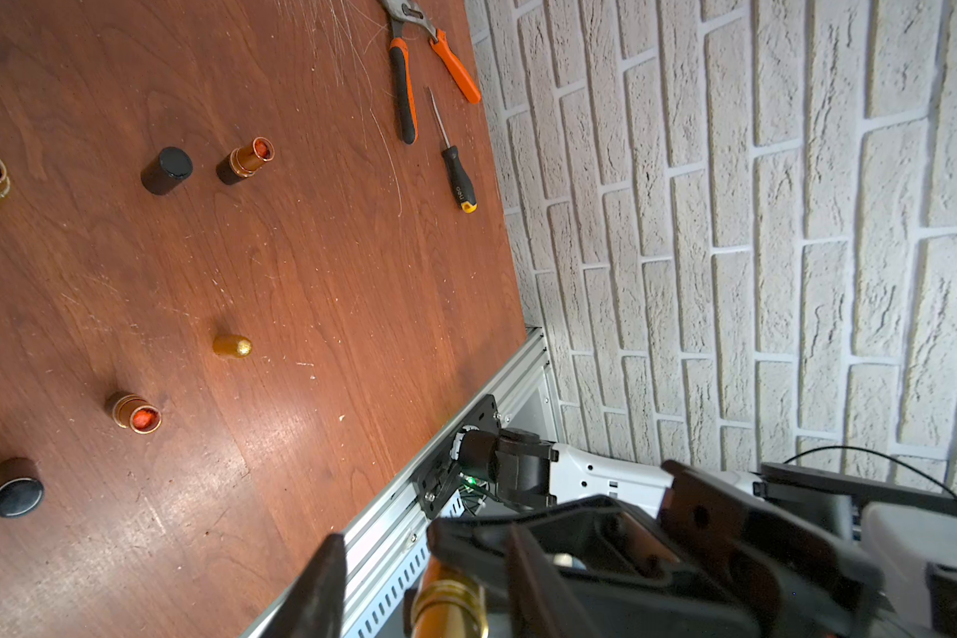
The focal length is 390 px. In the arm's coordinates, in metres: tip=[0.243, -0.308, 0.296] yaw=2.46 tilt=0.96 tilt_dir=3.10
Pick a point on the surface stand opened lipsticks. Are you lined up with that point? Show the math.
Surface stand opened lipsticks: pixel (133, 412)
Where the gripper would land if it went straight down: (156, 420)
Offset right in the picture: about -0.011 m
Offset up in the picture: about 0.005 m
Picture right, in the arm's axes = (cos(yaw), sin(yaw)) = (cos(2.46), sin(2.46)) = (-0.777, 0.630)
Picture up, in the arm's axes = (-sin(yaw), cos(yaw)) = (-0.630, -0.777)
Move = offset right * picture right + offset up * picture up = -0.011 * (-0.777, 0.630) + 0.005 * (-0.630, -0.777) = (0.005, -0.011) m
Target = tip + move = (0.243, -0.308) + (0.005, -0.011) = (0.248, -0.319) m
Distance to move = sqrt(0.005^2 + (-0.011)^2) = 0.012 m
Lined up (within 0.02 m)? 0.012 < 0.02, so yes
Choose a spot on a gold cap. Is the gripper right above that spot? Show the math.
Gold cap: pixel (233, 346)
Where the gripper would land if it went straight down: (156, 420)
Offset right in the picture: about 0.058 m
Offset up in the picture: about 0.043 m
Picture right, in the arm's axes = (cos(yaw), sin(yaw)) = (cos(2.46), sin(2.46)) = (-0.777, 0.630)
Picture up, in the arm's axes = (-sin(yaw), cos(yaw)) = (-0.630, -0.777)
Move = offset right * picture right + offset up * picture up = 0.058 * (-0.777, 0.630) + 0.043 * (-0.630, -0.777) = (-0.072, 0.003) m
Target = tip + move = (0.243, -0.308) + (-0.072, 0.003) = (0.171, -0.305) m
Distance to move = sqrt((-0.072)^2 + 0.003^2) = 0.072 m
Lined up (within 0.02 m)? 0.072 >= 0.02, so no
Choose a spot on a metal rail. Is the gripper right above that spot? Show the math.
Metal rail: pixel (383, 560)
Where the gripper would land if it went straight down: (156, 420)
Offset right in the picture: about 0.243 m
Offset up in the picture: about -0.197 m
Picture right, in the arm's axes = (cos(yaw), sin(yaw)) = (cos(2.46), sin(2.46)) = (-0.777, 0.630)
Picture up, in the arm's axes = (-sin(yaw), cos(yaw)) = (-0.630, -0.777)
Move = offset right * picture right + offset up * picture up = 0.243 * (-0.777, 0.630) + (-0.197) * (-0.630, -0.777) = (-0.065, 0.306) m
Target = tip + move = (0.243, -0.308) + (-0.065, 0.306) = (0.178, -0.002) m
Distance to move = sqrt((-0.065)^2 + 0.306^2) = 0.313 m
Lined up (within 0.02 m)? 0.313 >= 0.02, so no
